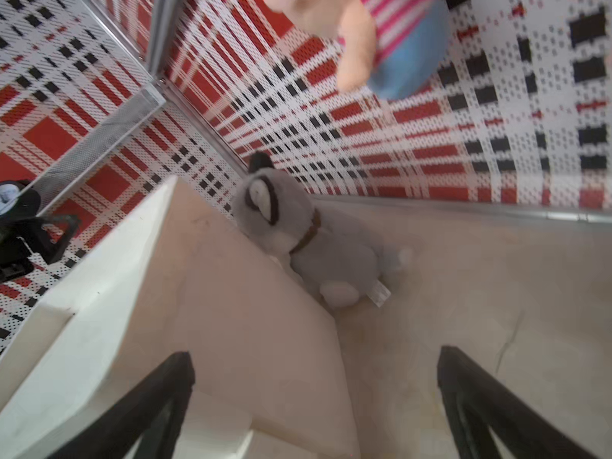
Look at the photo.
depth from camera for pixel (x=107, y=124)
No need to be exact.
I'd estimate 25in.
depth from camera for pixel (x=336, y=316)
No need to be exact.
I'd estimate 15in.
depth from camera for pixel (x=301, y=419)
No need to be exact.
I'd estimate 9in.
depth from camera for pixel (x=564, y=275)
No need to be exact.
I'd estimate 10in.
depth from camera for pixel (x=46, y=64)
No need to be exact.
I'd estimate 23in.
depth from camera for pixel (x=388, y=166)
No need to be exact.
I'd estimate 17in.
